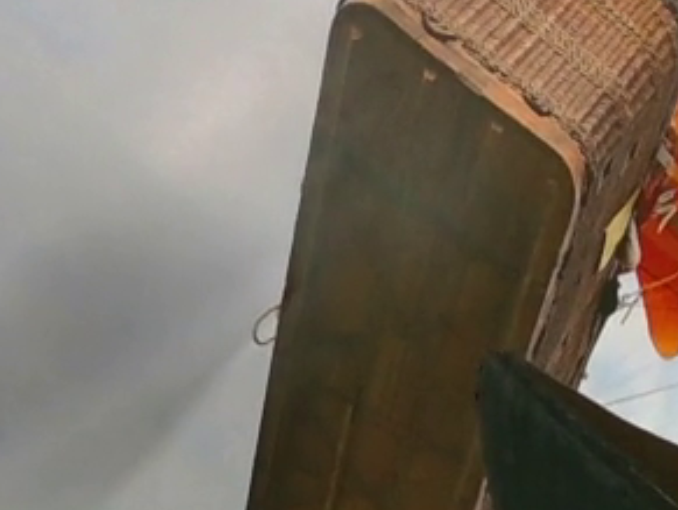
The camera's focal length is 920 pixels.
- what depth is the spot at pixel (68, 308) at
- 15.6 centimetres from the camera.
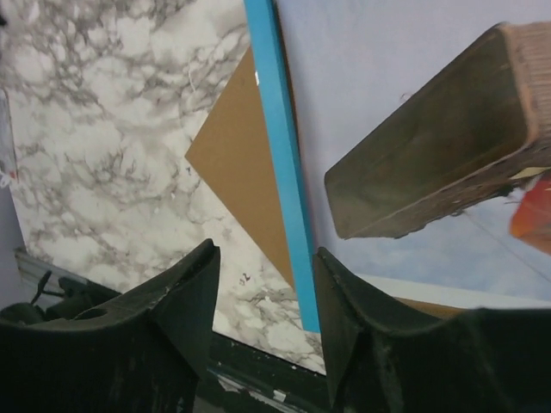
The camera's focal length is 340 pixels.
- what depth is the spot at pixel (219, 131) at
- 34.0 centimetres from the camera.
